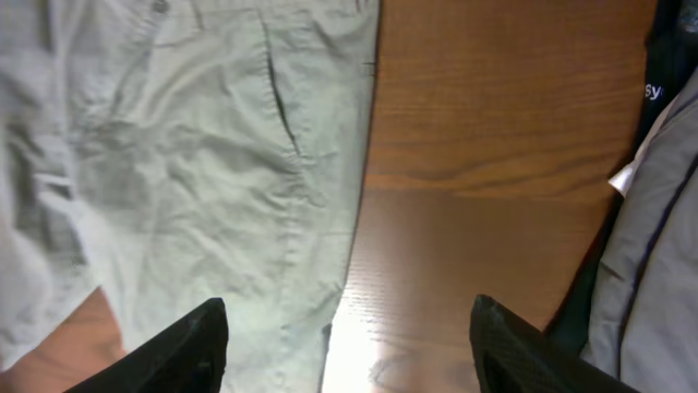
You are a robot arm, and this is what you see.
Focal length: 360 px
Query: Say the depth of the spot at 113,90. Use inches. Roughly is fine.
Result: About 15 in.
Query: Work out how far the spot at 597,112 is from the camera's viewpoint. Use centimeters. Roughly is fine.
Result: 34 cm from the camera.
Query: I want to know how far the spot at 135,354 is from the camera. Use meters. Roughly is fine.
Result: Roughly 0.06 m.
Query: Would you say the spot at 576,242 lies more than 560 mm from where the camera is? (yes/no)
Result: No
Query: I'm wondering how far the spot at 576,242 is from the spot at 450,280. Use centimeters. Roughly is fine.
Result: 13 cm
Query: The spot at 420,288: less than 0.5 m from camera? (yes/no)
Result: Yes
